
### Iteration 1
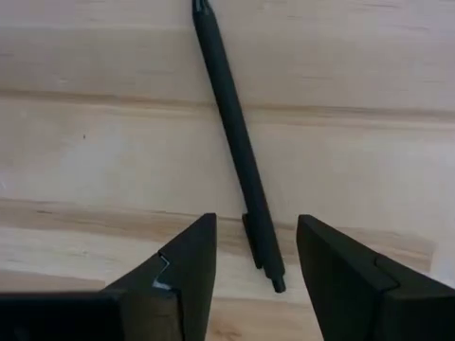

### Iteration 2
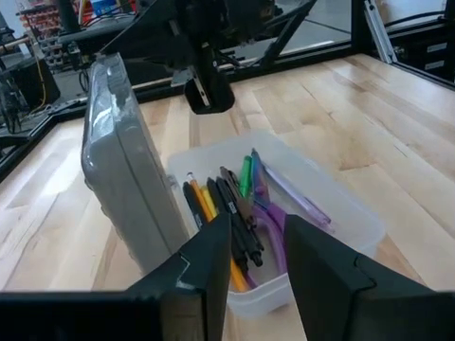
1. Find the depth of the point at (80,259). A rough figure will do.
about 31 cm
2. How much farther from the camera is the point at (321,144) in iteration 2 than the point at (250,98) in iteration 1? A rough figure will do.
26 cm
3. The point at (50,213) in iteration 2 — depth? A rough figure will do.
about 39 cm
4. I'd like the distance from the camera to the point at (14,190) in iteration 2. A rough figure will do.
about 47 cm
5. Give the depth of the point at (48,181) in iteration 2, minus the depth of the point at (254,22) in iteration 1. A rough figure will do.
33 cm
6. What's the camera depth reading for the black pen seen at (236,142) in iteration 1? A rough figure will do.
about 15 cm
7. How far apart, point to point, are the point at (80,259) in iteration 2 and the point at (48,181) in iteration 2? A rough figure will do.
about 21 cm
